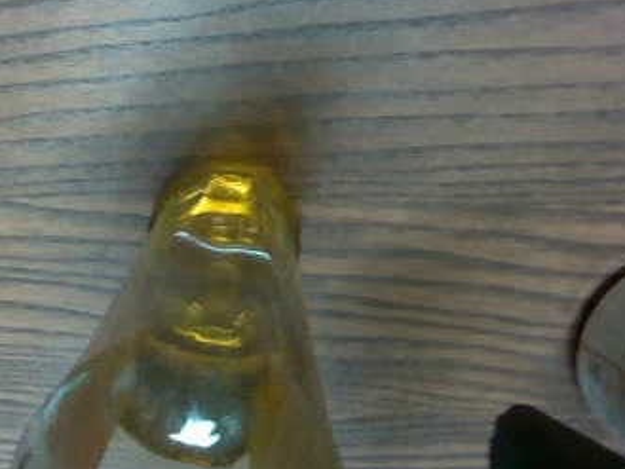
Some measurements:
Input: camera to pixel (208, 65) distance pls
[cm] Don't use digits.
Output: eighteen centimetres
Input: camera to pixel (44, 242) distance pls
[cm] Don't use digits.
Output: nineteen centimetres
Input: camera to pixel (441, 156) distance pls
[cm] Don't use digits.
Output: nineteen centimetres
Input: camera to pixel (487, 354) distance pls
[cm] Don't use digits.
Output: twenty-one centimetres
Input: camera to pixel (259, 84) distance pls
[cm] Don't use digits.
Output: eighteen centimetres
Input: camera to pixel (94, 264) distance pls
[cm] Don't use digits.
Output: nineteen centimetres
